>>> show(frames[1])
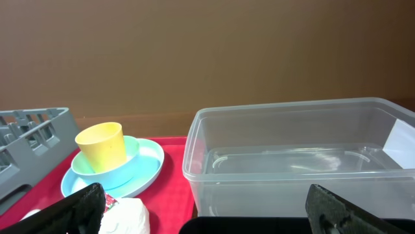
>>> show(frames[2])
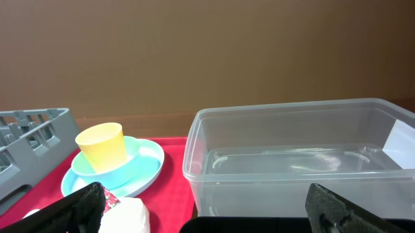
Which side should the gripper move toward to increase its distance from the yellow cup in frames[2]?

right

